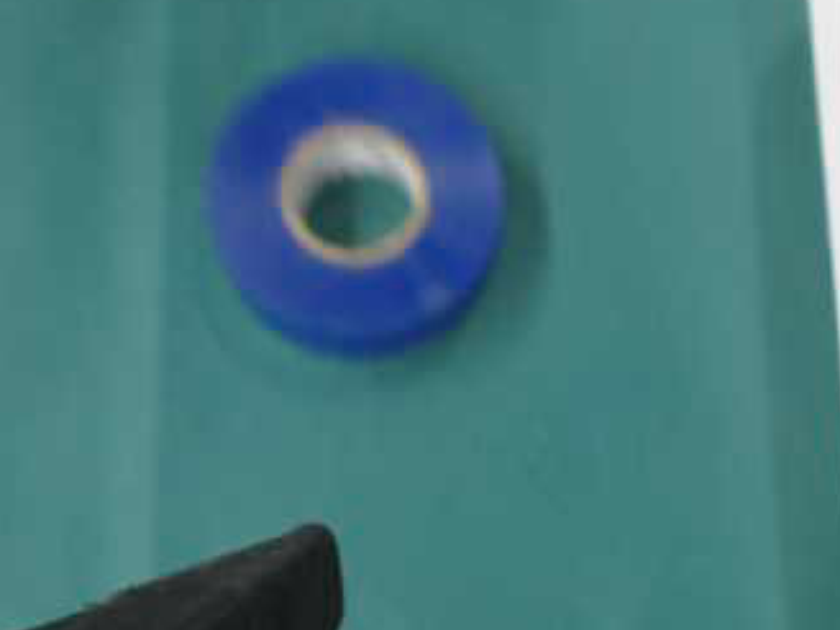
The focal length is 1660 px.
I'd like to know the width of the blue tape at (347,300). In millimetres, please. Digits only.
73
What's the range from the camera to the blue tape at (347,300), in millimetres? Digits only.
413
